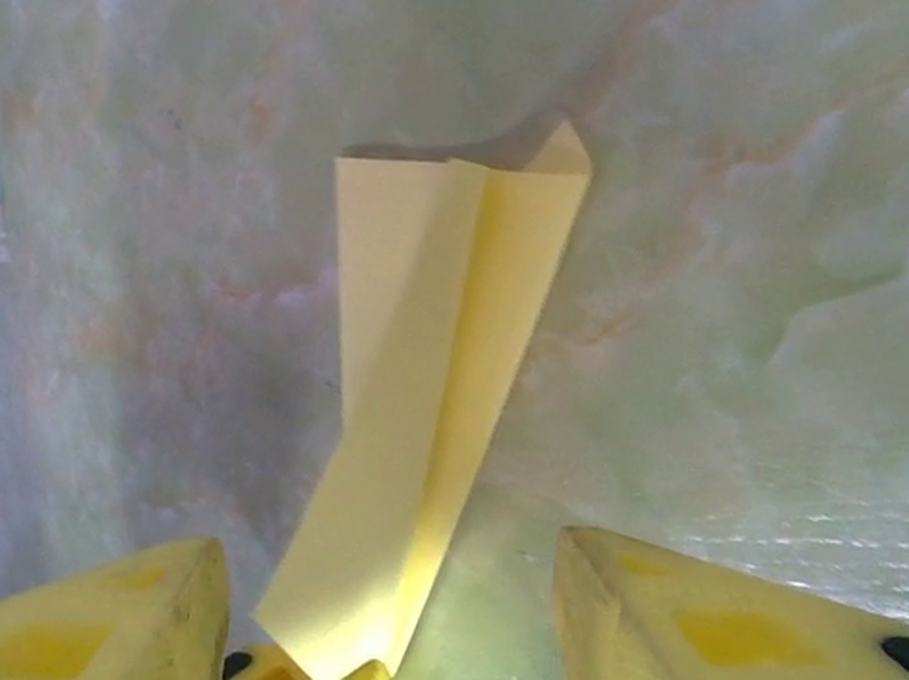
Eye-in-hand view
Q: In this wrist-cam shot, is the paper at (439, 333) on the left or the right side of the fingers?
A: right
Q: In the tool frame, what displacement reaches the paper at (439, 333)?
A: right 1.4 cm, down 2.2 cm, forward 10.0 cm
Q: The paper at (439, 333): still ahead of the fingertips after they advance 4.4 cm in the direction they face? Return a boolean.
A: true
